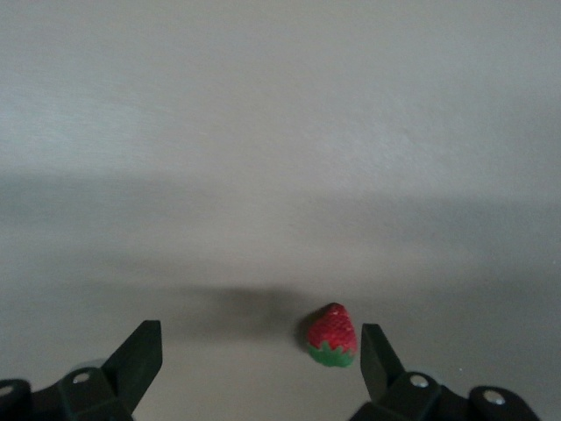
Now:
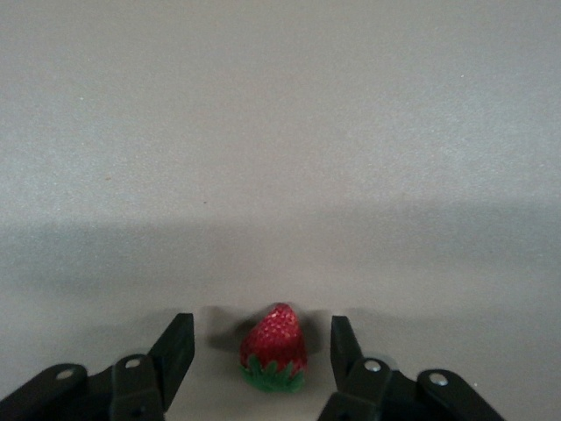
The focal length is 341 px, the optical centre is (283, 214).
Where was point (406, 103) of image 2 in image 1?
[447, 170]
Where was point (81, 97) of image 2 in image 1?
[207, 134]
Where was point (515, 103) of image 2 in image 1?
[520, 179]
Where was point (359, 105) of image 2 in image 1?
[414, 168]
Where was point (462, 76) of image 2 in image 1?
[488, 156]
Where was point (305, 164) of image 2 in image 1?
[370, 206]
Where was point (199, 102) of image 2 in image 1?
[298, 150]
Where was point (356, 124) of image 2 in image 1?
[410, 181]
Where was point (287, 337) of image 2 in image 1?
[348, 330]
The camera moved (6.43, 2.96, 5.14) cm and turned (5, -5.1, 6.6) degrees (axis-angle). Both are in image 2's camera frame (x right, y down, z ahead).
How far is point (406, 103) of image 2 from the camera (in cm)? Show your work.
In image 1: (447, 170)
Lens distortion: small
With the camera's turn undone = (447, 170) rotated by (-5, 5.1, -6.6) degrees = (479, 178)
Shift in y = 178 − 103 = 75 px
Pixels from centre = 178 − 214 = -36 px
Depth = (focal length × move down − pixels from centre × move ahead) ÷ shift = (341 × 2.96 − (-36) × 5.14) ÷ 75 = (1009.36 − (-185.04)) ÷ 75 = 1194.4 ÷ 75 = 15.9 cm
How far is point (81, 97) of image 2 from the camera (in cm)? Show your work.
In image 1: (207, 134)
Lens distortion: small
With the camera's turn undone = (207, 134) rotated by (-5, 5.1, -6.6) degrees = (232, 173)
Shift in x = 232 − 81 = 151 px
Pixels from centre = 232 − 283 = -51 px
Depth = (focal length × move right − pixels from centre × move ahead) ÷ shift = (341 × 6.43 − (-51) × 5.14) ÷ 151 = (2192.63 − (-262.14)) ÷ 151 = 2454.77 ÷ 151 = 16.3 cm
